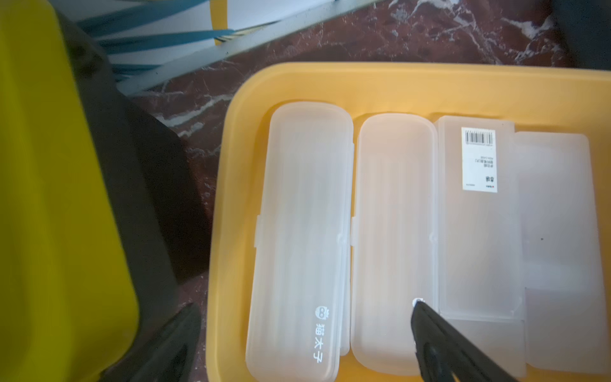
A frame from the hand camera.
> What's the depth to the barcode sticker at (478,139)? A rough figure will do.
It's roughly 20 centimeters from the lens.
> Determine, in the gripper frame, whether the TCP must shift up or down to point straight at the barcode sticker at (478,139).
In the gripper frame, the vertical direction toward the barcode sticker at (478,139) is up.
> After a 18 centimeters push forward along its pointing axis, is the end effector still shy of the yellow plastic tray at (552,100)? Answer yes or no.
No
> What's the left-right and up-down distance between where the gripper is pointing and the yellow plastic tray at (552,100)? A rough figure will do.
Slide 21 centimeters to the right and 7 centimeters up.
